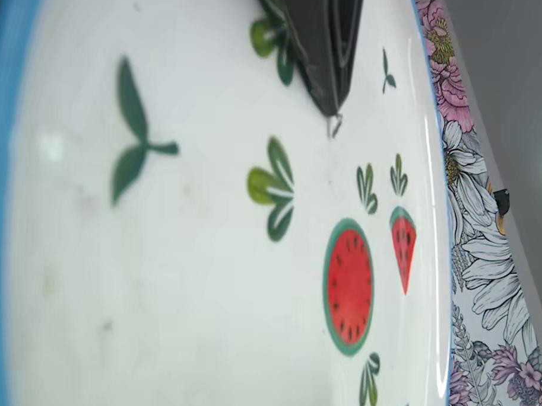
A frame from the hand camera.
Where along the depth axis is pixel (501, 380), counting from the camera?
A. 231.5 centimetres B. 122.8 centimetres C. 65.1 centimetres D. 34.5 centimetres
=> C
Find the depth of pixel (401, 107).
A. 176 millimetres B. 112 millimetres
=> A
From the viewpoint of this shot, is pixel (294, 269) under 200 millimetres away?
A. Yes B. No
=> A
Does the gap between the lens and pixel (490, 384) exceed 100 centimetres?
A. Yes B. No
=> B
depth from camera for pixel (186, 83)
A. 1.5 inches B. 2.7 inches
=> B
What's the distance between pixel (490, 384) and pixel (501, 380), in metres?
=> 0.024 metres.
